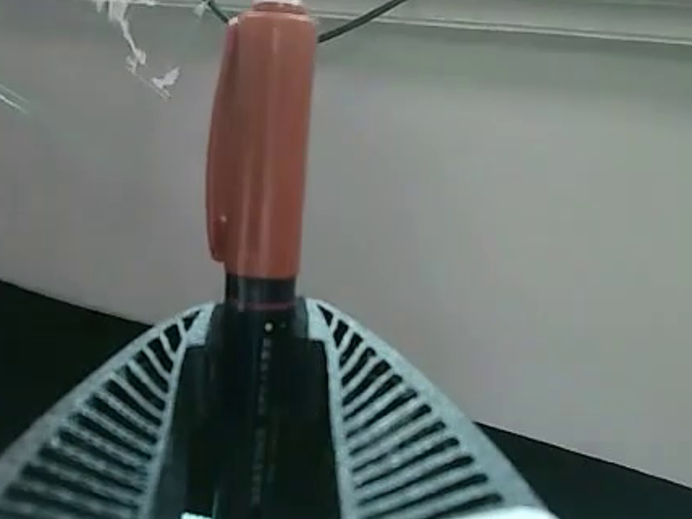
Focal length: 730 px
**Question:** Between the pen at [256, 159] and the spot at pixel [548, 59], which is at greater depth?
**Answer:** The spot at pixel [548, 59].

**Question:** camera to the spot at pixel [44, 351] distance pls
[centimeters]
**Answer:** 53.7 centimeters.

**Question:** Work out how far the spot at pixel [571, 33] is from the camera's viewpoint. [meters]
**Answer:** 0.268 meters.

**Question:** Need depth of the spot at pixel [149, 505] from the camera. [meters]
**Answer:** 0.087 meters.

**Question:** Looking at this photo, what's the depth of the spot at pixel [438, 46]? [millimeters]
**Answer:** 295 millimeters.

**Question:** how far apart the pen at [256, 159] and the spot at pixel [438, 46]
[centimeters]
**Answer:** 19.6 centimeters.

